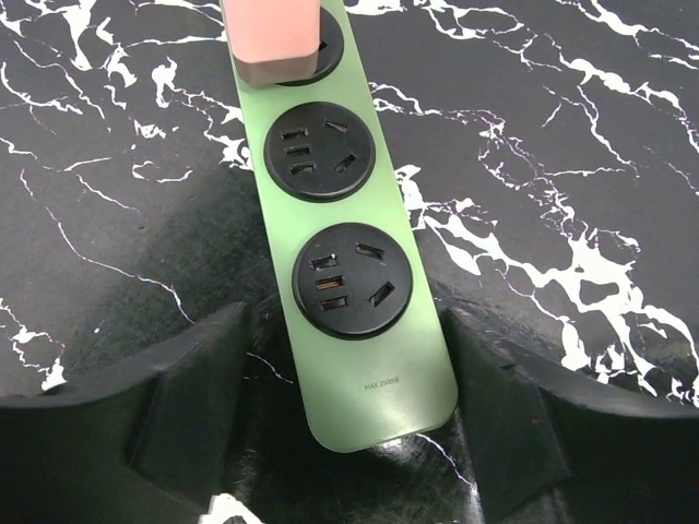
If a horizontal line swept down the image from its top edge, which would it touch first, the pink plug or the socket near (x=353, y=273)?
the pink plug
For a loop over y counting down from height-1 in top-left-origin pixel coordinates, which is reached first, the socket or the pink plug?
the socket
